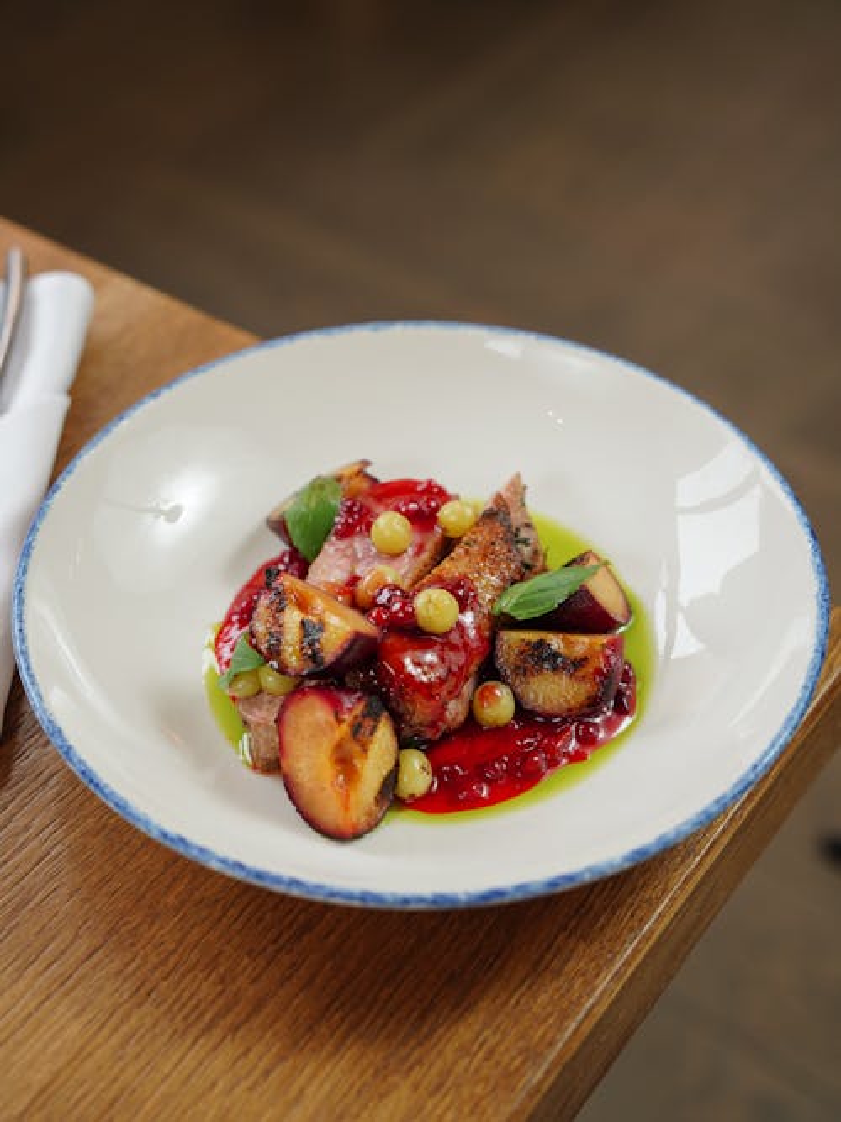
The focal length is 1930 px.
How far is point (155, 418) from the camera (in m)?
0.727
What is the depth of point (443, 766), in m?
0.649
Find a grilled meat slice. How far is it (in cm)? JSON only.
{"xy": [461, 651], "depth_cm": 65.0}
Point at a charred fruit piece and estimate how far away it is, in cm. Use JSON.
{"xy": [337, 759], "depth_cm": 60.6}
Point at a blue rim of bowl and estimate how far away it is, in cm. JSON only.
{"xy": [416, 899], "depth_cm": 55.1}
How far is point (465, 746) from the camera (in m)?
0.658
